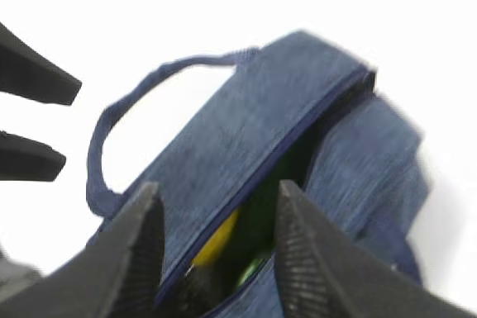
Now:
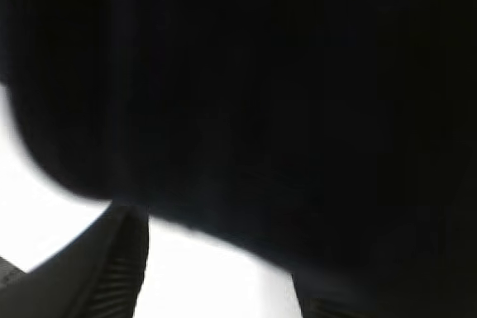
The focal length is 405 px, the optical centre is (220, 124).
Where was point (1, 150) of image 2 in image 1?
[75, 227]
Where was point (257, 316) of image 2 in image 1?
out of view
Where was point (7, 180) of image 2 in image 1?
[74, 245]
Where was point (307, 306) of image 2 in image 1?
on the gripper
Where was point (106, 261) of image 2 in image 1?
on the gripper
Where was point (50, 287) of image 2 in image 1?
on the gripper
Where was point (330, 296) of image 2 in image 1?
on the gripper
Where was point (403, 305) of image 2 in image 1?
on the gripper
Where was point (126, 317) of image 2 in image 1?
on the gripper
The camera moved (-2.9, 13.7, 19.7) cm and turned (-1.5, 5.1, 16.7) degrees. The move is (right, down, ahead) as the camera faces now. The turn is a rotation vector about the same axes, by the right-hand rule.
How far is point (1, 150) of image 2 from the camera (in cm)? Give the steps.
Same point in image 1: (75, 227)
Lens distortion: small
Corrected for the turn = (75, 227) rotated by (1.5, -5.1, -16.7) degrees = (70, 263)
Parallax in y = 263 − 150 = 113 px
Pixels from centre = 263 − 124 = 139 px
Depth = (focal length × move down − pixels from centre × move ahead) / parallax = (405 × 13.7 − 139 × 19.7) / 113 = (5548.5 − 2738.3) / 113 = 2810.2 / 113 = 24.9 cm
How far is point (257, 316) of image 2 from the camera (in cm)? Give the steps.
Same point in image 1: out of view, so can't triangulate
Estimated depth ≈ 17.9 cm
